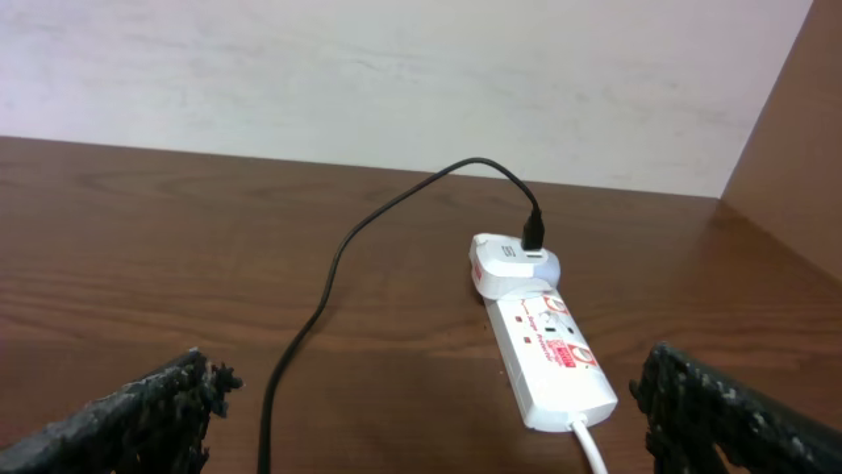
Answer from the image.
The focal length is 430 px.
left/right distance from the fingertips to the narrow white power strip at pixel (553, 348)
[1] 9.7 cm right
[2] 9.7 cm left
1
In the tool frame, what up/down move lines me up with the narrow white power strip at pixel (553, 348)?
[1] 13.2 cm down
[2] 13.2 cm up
1
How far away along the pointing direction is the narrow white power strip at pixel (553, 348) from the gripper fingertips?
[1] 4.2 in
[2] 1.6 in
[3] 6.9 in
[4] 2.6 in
3
